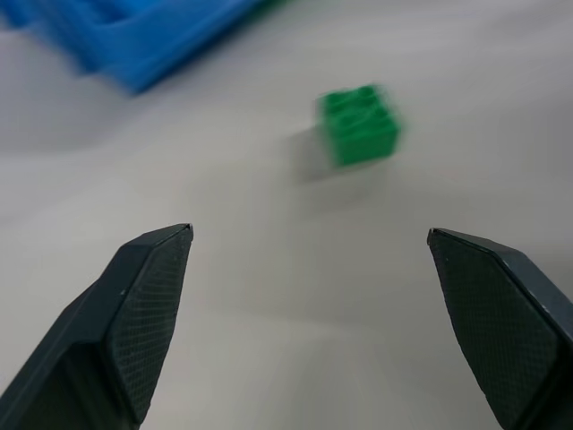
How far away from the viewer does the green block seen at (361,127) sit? ~16.6cm
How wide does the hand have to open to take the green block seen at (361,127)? ~3.3cm
